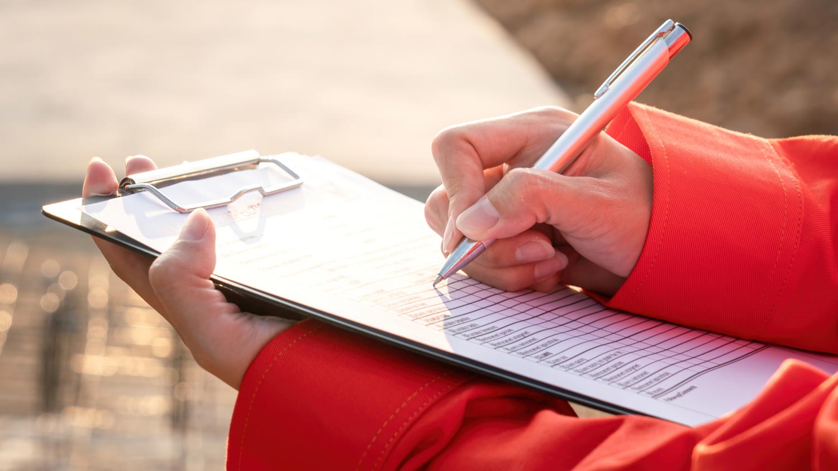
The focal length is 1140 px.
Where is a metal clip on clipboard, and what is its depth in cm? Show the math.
Position in the image: (204, 172)
Opposite edges: (119, 186), (298, 176)
Span in the image = √((298 − 119)² + (186 − 176)²) = 179 px
Physical span ≈ 7.4 cm
Depth = focal length × physical span / span in the image = 1140 × 7.4 / 179 = 47.1 cm
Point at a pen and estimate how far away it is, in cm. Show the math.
Position in the image: (594, 117)
Opposite edges: (436, 283), (682, 24)
Span in the image = √((682 − 436)² + (283 − 24)²) = 357 px
Physical span ≈ 13.7 cm
Depth = focal length × physical span / span in the image = 1140 × 13.7 / 357 = 43.7 cm
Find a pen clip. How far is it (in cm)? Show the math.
Position in the image: (634, 56)
Opposite edges: (593, 96), (673, 21)
Span in the image = √((673 − 593)² + (96 − 21)²) = 110 px
Physical span ≈ 4.3 cm
Depth = focal length × physical span / span in the image = 1140 × 4.3 / 110 = 44.6 cm
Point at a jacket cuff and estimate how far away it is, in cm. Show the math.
Position in the image: (710, 226)
Opposite edges: (682, 117), (741, 336)
Span in the image = √((741 − 682)² + (336 − 117)²) = 227 px
Physical span ≈ 8.4 cm
Depth = focal length × physical span / span in the image = 1140 × 8.4 / 227 = 42.2 cm
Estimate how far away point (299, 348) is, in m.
0.382
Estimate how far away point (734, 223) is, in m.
0.420
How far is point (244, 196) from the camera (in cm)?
47.2
